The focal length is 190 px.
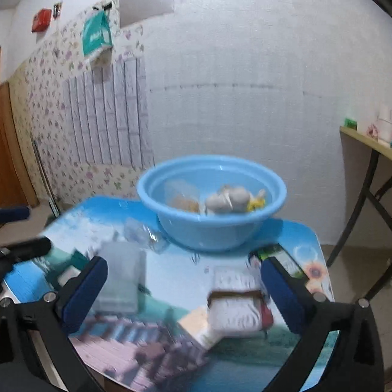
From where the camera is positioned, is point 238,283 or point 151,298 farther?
point 151,298

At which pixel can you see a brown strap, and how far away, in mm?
(233, 294), 165 mm

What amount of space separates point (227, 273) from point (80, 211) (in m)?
0.396

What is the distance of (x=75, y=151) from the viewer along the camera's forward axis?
1.034 metres

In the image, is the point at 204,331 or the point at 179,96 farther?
the point at 179,96

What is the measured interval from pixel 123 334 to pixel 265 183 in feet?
1.132

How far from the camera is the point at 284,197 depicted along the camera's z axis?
10.00 inches

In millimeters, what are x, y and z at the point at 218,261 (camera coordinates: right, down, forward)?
(36, 101, 272)

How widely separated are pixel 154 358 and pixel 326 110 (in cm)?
91.7

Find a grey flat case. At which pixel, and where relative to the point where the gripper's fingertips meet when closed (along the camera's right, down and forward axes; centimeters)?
(121, 277), offset (-8.5, 6.1, 7.5)

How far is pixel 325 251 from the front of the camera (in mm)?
883

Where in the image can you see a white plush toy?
(228, 199)

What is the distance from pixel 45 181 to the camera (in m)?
1.057

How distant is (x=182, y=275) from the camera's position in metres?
0.249

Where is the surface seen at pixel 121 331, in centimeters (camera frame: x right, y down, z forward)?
(-8.6, 16.1, 16.3)

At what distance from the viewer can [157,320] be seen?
183mm

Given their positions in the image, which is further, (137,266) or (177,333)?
(137,266)

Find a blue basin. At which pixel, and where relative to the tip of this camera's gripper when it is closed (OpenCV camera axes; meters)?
[210, 232], offset (0.026, 0.008, 0.118)

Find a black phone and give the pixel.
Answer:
(279, 260)

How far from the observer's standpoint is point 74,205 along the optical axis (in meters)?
1.322

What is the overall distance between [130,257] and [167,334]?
0.381ft

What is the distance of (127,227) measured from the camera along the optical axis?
30.2 centimetres
